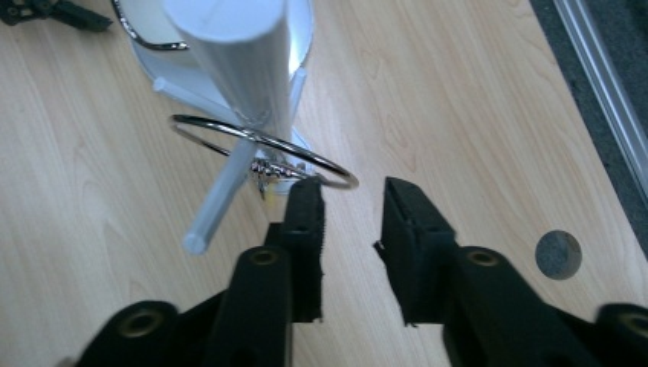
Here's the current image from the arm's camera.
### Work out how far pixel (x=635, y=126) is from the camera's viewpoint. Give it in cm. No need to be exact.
100 centimetres

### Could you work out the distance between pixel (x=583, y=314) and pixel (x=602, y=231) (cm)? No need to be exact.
9 centimetres

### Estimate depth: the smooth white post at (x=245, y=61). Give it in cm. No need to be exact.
6 centimetres

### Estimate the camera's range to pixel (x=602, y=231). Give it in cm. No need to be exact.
33 centimetres

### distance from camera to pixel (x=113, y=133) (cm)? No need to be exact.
30 centimetres

